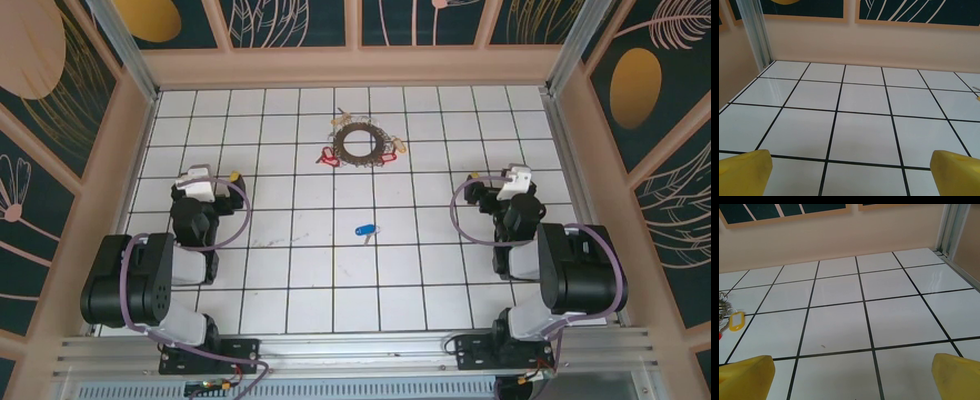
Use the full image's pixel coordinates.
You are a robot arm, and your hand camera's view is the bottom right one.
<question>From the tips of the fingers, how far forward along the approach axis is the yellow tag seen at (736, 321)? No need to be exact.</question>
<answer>7 inches.</answer>
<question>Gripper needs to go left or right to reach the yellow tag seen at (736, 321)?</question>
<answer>Left.</answer>
